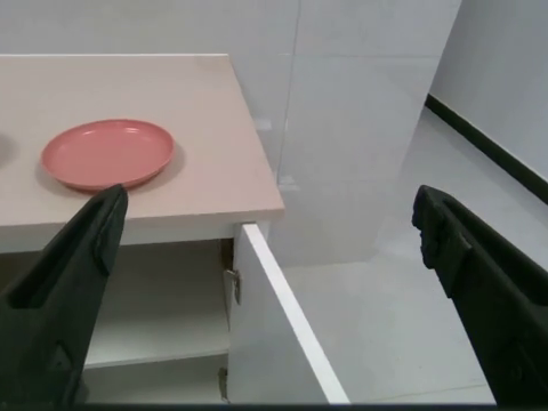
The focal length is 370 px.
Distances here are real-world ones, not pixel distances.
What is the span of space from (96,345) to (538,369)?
0.720 metres

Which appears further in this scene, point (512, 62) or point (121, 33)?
point (512, 62)

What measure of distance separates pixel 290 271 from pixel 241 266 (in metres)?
0.866

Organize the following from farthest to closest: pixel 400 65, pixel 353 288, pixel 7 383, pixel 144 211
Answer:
1. pixel 353 288
2. pixel 400 65
3. pixel 144 211
4. pixel 7 383

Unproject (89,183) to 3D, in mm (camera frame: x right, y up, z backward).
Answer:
(-228, 27, -440)

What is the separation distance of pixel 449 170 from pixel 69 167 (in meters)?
1.687

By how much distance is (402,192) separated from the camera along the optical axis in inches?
64.87

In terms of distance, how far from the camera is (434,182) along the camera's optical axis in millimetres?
1707

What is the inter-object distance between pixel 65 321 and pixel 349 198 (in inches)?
49.61

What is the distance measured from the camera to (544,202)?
5.379 feet

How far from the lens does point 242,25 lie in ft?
2.774

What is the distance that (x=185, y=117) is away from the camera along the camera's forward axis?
598 millimetres

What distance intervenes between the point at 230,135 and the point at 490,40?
1725 millimetres

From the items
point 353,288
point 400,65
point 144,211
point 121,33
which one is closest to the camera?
point 144,211

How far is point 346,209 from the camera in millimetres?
1336

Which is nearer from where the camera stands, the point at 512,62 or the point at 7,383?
the point at 7,383

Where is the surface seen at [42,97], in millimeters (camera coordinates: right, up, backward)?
(-403, 188, -613)

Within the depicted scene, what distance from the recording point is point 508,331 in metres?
0.081

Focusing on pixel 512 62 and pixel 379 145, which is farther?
pixel 512 62

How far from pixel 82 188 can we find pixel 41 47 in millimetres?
563

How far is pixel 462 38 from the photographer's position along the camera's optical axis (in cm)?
191.6

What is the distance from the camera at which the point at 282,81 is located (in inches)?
37.78

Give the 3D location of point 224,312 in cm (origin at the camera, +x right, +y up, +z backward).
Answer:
(-10.0, -21.0, -72.4)
